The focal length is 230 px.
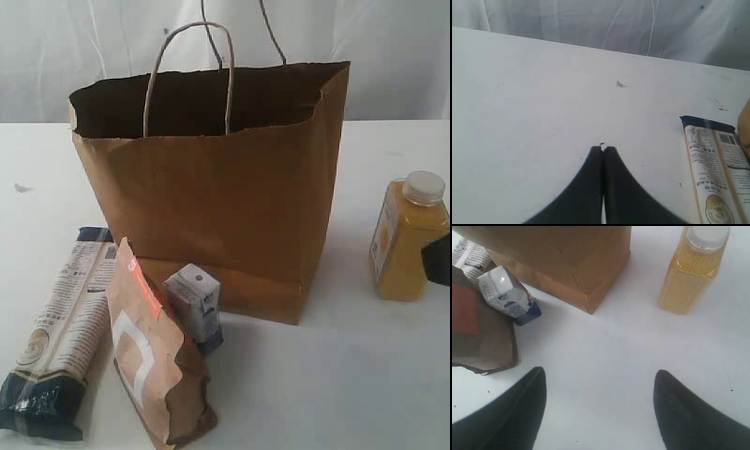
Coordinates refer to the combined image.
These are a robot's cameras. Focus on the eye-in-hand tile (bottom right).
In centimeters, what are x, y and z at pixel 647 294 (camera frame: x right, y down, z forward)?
(8.2, -5.7, 40.3)

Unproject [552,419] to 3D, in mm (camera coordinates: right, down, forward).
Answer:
(-74, 140, 354)

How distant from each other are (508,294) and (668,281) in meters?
0.217

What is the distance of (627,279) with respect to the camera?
0.417 m

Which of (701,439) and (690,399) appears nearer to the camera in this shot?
(701,439)

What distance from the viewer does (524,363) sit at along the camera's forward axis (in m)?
0.388

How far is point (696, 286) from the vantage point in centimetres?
28.3

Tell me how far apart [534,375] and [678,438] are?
0.066 metres

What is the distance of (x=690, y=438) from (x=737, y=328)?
34.8 cm

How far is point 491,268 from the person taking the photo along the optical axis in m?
0.442

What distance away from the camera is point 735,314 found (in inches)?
14.76

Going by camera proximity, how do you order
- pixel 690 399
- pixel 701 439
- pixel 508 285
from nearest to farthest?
pixel 701 439 → pixel 690 399 → pixel 508 285

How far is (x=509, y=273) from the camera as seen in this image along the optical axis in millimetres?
336

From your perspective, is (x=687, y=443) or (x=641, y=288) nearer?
(x=687, y=443)

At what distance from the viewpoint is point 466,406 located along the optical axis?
377 mm

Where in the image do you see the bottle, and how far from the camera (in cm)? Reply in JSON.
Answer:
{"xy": [693, 270], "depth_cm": 26.3}

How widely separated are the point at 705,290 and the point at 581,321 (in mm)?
202

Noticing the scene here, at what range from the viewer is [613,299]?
1.339 feet
